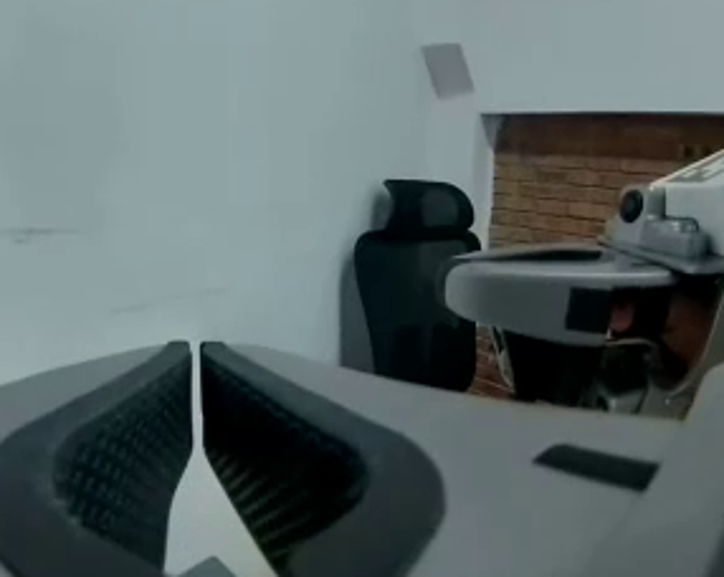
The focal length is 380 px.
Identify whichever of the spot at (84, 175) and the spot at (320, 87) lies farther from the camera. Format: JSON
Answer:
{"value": "spot at (320, 87)"}
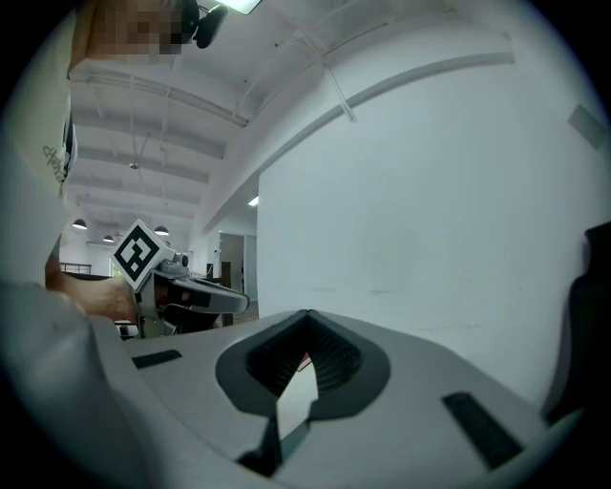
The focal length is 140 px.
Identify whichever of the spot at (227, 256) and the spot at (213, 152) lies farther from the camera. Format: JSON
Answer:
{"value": "spot at (227, 256)"}
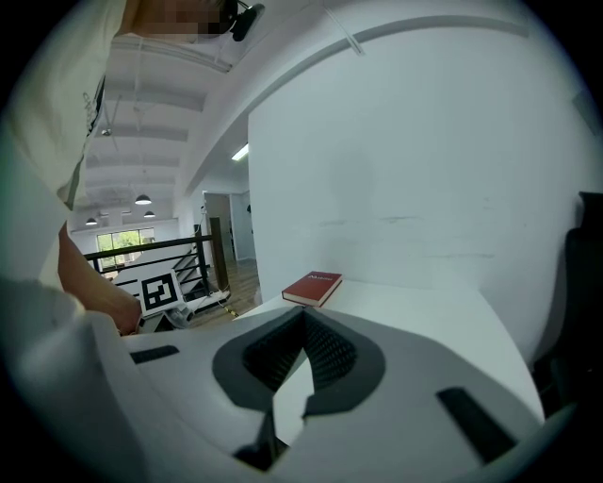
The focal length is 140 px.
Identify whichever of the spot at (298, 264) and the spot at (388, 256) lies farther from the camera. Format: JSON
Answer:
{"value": "spot at (298, 264)"}
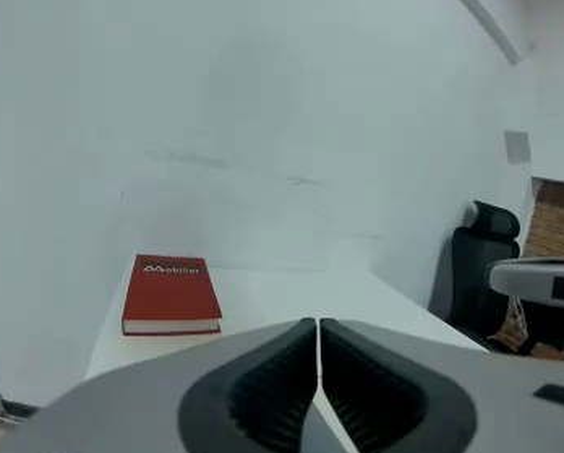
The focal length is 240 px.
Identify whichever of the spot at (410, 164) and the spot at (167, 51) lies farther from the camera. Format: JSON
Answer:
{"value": "spot at (410, 164)"}
